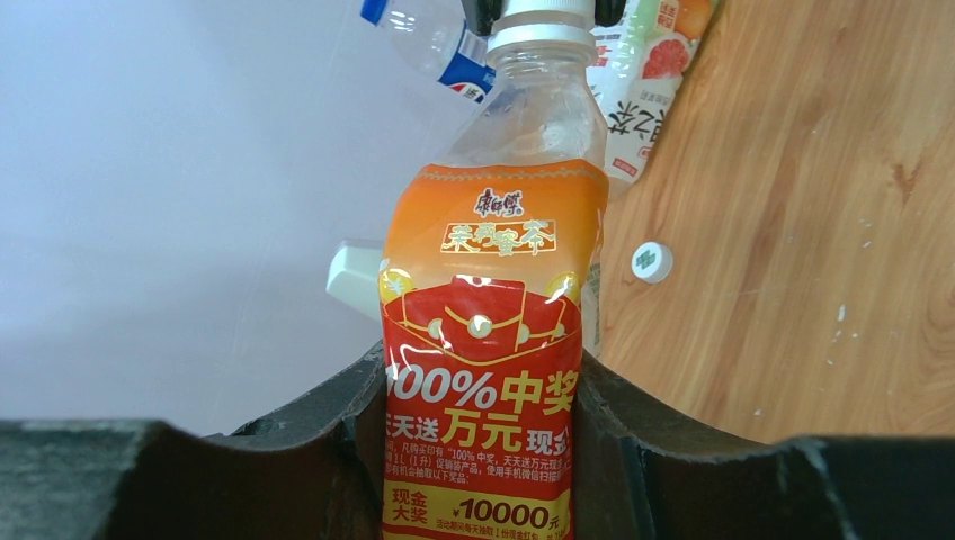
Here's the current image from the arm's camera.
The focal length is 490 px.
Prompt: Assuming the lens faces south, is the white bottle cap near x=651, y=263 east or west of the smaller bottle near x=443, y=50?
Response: west

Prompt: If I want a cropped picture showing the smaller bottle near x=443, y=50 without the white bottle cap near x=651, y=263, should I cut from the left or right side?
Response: right

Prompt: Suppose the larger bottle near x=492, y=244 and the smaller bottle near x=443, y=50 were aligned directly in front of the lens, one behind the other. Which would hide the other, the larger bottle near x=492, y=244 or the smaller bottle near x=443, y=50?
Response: the larger bottle

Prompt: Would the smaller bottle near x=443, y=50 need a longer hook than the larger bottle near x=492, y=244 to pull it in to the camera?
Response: yes

